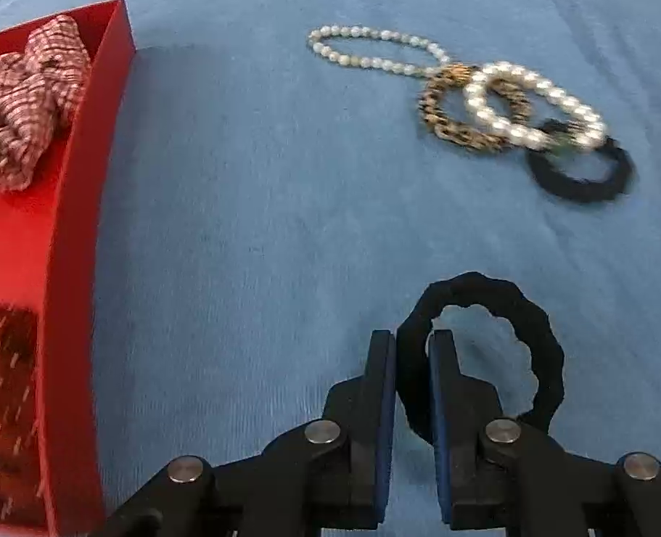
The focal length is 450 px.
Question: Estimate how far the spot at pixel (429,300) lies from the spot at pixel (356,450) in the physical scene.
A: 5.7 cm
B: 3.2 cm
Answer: A: 5.7 cm

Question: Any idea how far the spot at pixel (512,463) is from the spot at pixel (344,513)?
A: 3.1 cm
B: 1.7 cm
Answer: A: 3.1 cm

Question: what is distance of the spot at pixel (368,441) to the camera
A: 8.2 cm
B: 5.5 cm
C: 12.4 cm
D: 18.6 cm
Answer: A: 8.2 cm

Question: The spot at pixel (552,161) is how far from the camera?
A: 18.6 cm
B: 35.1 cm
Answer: A: 18.6 cm

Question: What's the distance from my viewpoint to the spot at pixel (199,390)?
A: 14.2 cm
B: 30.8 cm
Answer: A: 14.2 cm

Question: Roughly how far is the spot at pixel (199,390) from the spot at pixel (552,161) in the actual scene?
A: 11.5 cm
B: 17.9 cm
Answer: B: 17.9 cm

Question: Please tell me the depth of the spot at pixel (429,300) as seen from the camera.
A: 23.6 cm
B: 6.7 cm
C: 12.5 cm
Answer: C: 12.5 cm

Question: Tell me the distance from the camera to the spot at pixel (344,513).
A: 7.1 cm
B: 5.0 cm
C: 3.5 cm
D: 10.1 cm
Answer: A: 7.1 cm

